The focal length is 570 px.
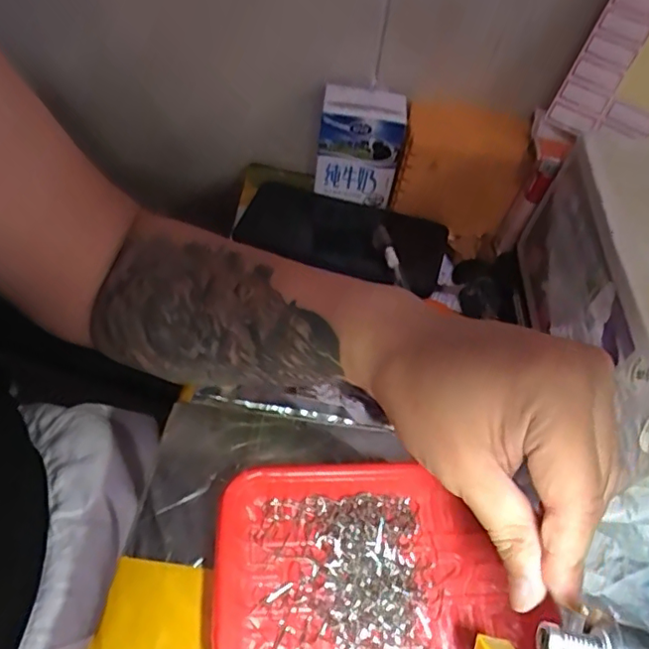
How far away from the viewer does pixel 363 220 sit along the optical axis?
19.68 inches

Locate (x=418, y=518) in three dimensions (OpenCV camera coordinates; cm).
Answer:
(5.3, 11.0, 32.2)

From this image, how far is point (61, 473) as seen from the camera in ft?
1.294

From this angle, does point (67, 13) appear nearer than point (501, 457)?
No

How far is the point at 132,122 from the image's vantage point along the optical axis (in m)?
0.595

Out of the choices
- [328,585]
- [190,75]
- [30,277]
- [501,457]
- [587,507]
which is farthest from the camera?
[190,75]

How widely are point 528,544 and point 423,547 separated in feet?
0.341

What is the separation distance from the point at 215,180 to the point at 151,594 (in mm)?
423

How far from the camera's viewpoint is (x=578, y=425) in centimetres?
20.1

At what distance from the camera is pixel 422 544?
0.312m

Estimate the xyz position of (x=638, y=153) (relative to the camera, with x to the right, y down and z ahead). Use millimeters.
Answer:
(219, -119, 395)

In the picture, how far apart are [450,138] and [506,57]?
23.8 cm

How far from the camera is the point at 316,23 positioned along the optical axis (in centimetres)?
44.4

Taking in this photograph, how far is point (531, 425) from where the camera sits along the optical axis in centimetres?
20.3

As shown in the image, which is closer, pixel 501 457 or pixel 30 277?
pixel 501 457

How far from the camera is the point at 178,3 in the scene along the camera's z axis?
49.7 centimetres

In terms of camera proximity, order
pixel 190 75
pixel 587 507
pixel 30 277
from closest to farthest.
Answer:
pixel 587 507
pixel 30 277
pixel 190 75

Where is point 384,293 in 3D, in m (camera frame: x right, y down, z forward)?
(0.032, -0.017, 0.304)

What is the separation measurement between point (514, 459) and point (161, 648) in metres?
0.186

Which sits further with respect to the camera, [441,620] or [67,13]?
[67,13]

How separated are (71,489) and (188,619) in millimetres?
156

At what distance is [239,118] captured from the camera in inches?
21.46

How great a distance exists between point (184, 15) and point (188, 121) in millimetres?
99
